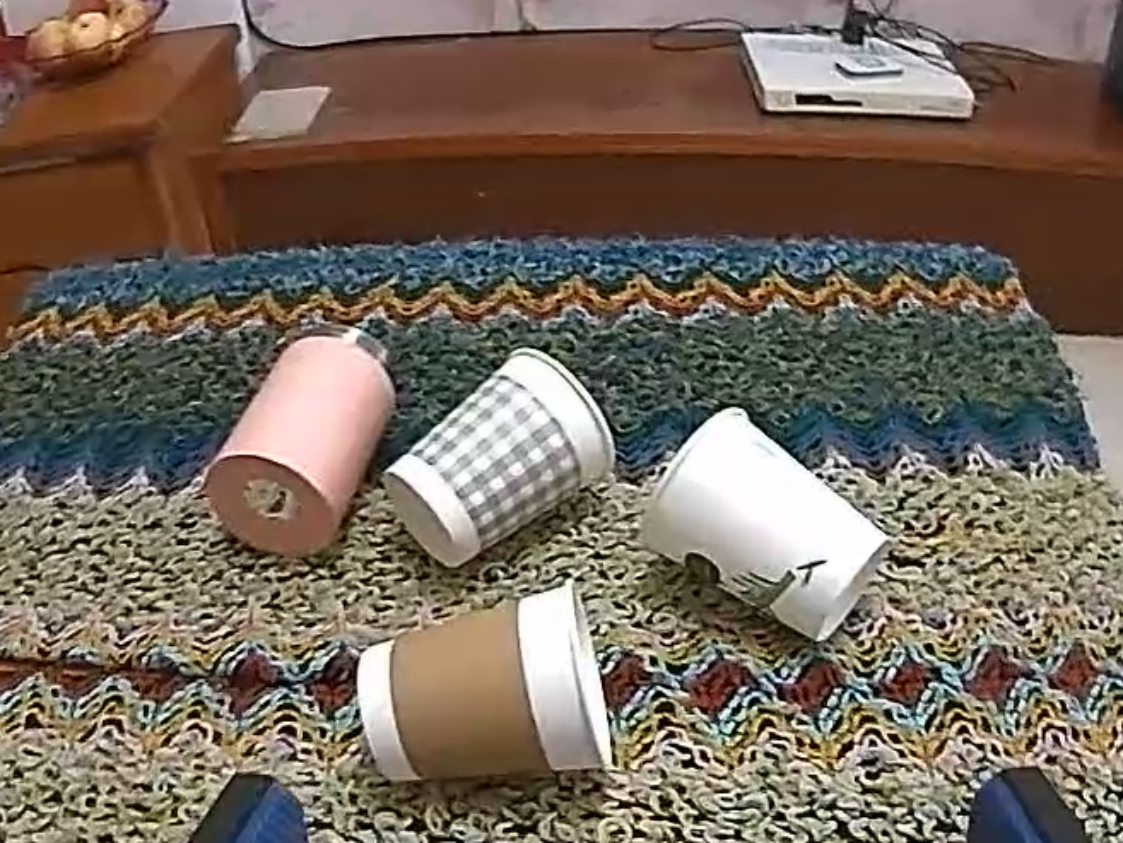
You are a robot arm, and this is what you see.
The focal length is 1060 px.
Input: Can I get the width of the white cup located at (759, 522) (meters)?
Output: 0.059 meters
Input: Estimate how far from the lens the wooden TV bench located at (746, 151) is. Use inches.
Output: 55.2 inches
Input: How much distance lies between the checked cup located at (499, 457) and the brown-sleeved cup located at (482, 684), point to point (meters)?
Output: 0.118 meters
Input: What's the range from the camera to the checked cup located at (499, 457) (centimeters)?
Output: 44.5 centimeters
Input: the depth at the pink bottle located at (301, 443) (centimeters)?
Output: 44.6 centimeters
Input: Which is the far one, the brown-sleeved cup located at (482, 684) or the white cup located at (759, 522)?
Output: the white cup
